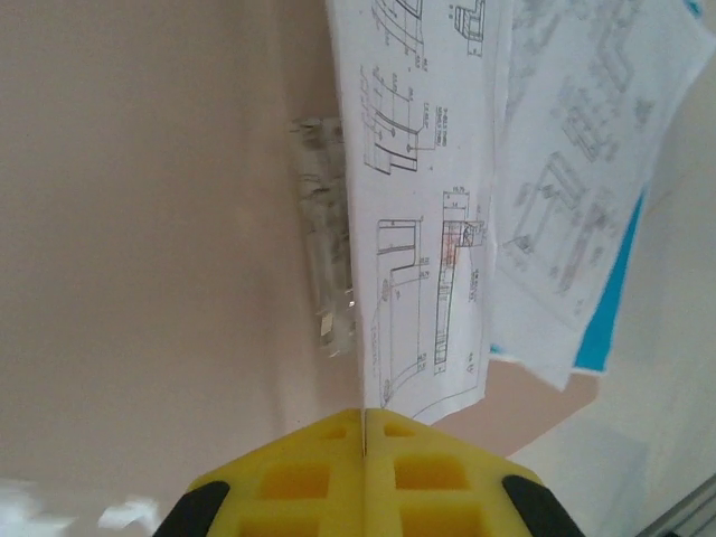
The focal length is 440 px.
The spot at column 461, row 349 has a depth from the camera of 9.3 inches.
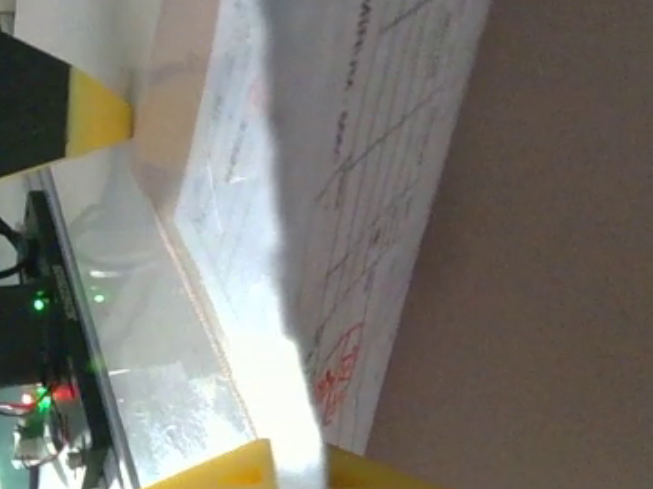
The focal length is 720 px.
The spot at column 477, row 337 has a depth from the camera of 5.2 inches.
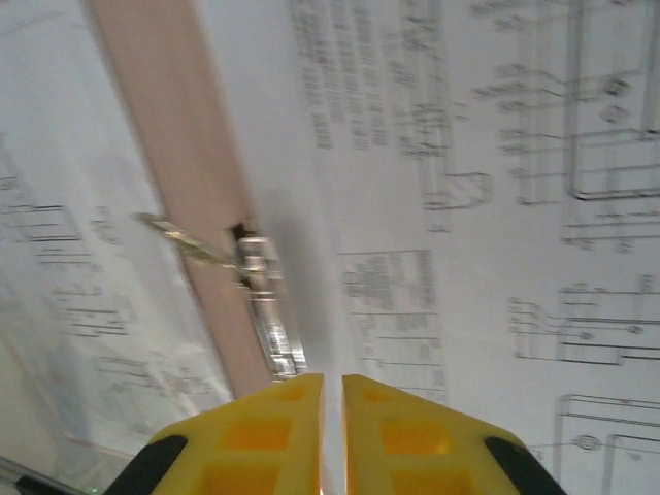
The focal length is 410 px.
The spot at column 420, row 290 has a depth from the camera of 6.1 inches.
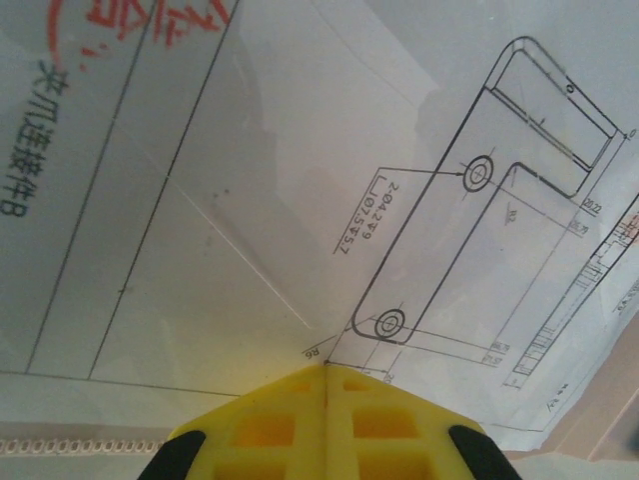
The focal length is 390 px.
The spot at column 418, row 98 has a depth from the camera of 2.9 inches.
